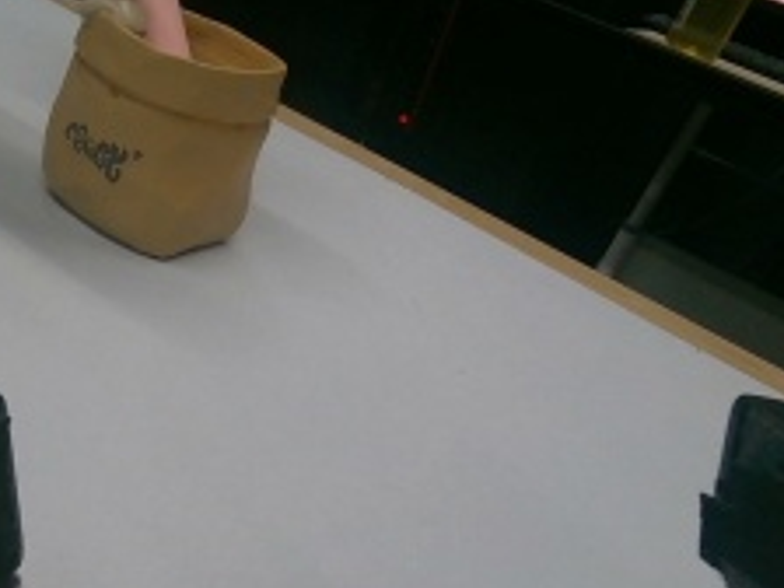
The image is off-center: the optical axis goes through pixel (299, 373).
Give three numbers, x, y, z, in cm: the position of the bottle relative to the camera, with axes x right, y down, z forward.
[59.0, -50.0, 110.7]

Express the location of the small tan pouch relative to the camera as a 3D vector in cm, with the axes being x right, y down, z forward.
[-4.9, -8.9, 26.5]

